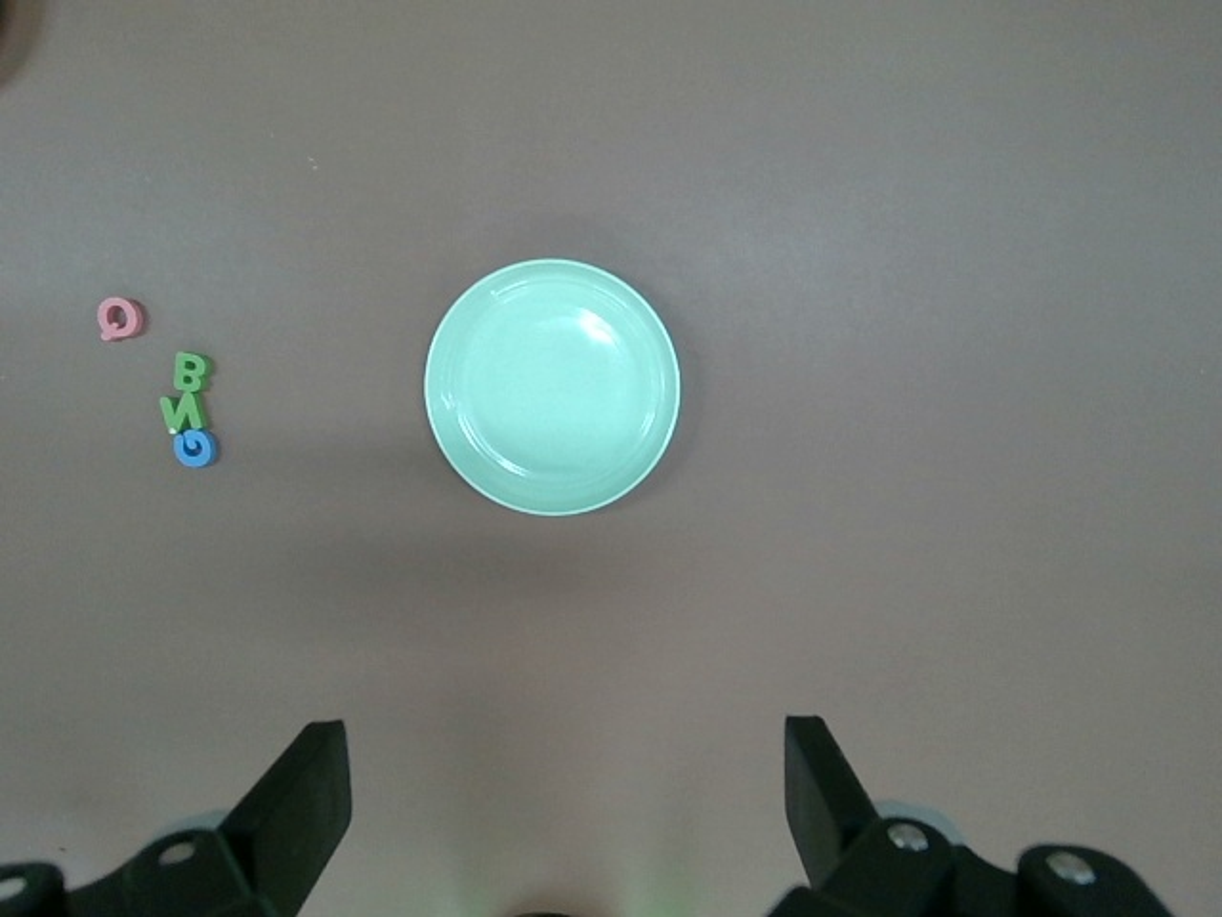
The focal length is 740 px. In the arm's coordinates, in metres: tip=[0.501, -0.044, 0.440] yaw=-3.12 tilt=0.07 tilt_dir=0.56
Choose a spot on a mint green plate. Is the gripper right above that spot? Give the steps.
Mint green plate: at (554, 367)
Where the gripper would land: (627, 453)
Gap right in the image: about -0.058 m
Gap up in the image: about 0.070 m
Image right, in the arm's axes = (cos(yaw), sin(yaw)) = (cos(-3.12), sin(-3.12)) = (-1.000, -0.022)
Image up, in the arm's axes = (-sin(yaw), cos(yaw)) = (0.022, -1.000)
Move = gap right * image right + gap up * image up = -0.058 * (-1.000, -0.022) + 0.070 * (0.022, -1.000) = (0.060, -0.069) m
Target = tip + move = (0.501, -0.044) + (0.060, -0.069) = (0.561, -0.113) m
Length of the move = sqrt(0.060^2 + (-0.069)^2) = 0.091 m
Lined up (within 0.02 m)? 0.091 >= 0.02, so no
